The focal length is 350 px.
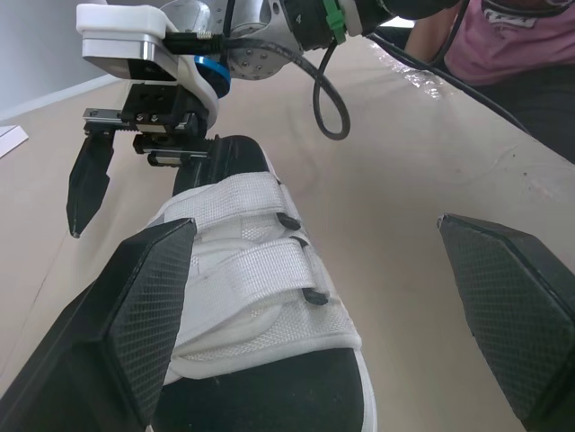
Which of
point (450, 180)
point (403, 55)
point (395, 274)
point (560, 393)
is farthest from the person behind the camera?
point (403, 55)

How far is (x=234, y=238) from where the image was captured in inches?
6.46

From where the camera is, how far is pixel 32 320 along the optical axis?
0.859 feet

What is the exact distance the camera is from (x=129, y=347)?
0.206ft

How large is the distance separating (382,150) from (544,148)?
0.119 m

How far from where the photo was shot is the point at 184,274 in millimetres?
91

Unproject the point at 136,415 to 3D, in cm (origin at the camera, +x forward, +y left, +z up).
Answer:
(6.4, 2.8, -3.7)

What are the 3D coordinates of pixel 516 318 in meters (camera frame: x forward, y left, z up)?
(0.068, -0.045, -0.020)

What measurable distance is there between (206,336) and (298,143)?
245mm

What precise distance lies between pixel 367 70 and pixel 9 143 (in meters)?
0.554

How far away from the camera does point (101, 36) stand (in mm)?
173

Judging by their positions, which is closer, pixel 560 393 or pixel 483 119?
pixel 560 393

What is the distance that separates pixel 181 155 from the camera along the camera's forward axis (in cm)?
23.8

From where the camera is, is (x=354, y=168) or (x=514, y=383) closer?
(x=514, y=383)

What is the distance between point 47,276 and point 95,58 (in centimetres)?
21.1

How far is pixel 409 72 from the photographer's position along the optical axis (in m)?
0.443

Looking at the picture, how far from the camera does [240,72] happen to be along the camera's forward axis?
0.287m

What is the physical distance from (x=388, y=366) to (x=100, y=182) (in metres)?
0.214

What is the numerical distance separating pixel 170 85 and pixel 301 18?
10.6 cm

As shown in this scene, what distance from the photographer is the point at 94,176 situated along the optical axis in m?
0.234

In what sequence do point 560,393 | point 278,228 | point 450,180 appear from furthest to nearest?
point 450,180 → point 278,228 → point 560,393

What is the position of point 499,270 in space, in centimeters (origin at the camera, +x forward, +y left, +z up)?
(7.3, -4.4, -1.1)

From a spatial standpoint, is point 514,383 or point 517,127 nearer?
point 514,383
